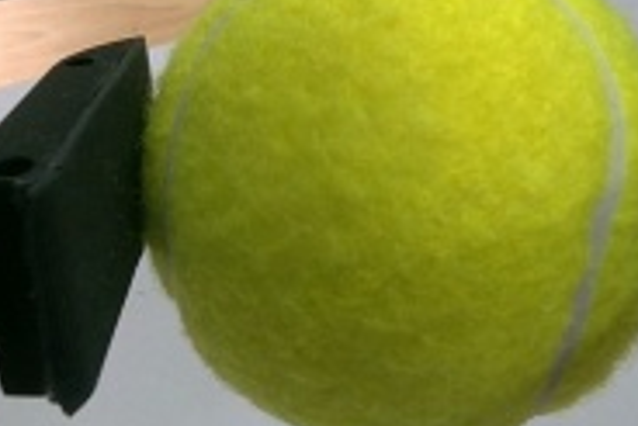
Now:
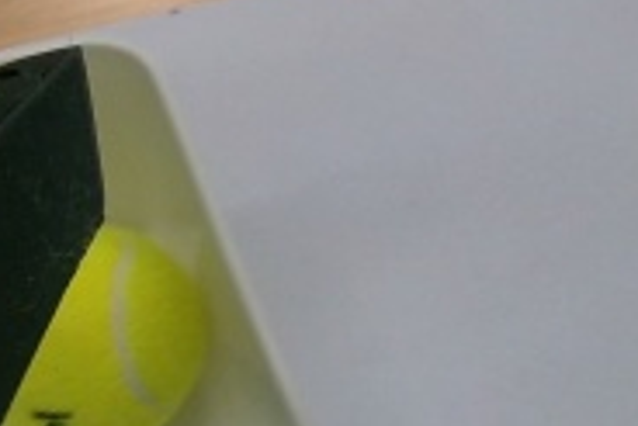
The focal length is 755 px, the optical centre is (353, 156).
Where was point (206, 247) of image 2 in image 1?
out of view
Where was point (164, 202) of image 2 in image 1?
out of view
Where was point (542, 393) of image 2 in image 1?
out of view
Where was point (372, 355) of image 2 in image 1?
out of view
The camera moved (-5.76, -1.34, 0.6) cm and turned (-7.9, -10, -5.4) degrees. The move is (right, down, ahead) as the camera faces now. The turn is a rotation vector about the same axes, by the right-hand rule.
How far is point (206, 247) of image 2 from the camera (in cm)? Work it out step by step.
Same point in image 1: out of view, so can't triangulate
Depth ≈ 19.5 cm
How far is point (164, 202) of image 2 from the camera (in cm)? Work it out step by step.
Same point in image 1: out of view, so can't triangulate
Depth ≈ 22.9 cm
